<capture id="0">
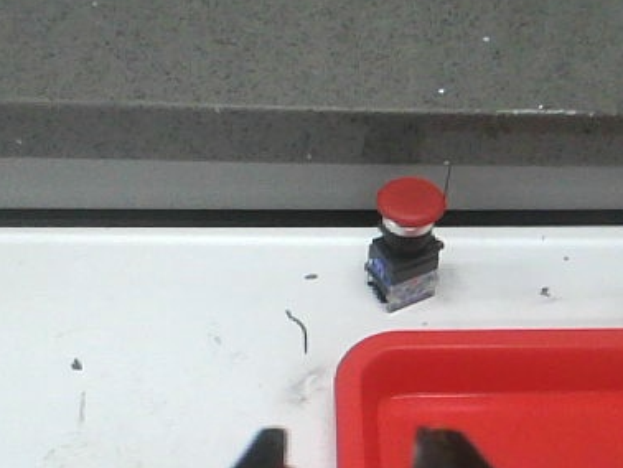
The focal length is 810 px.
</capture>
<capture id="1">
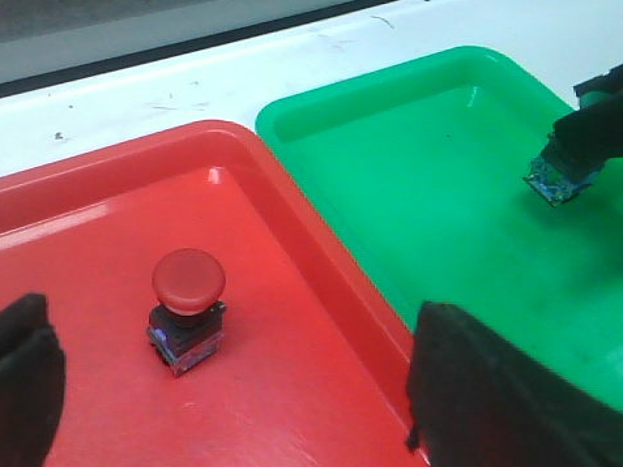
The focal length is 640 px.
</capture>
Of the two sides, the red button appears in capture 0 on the right.
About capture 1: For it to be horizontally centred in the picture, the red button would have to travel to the right.
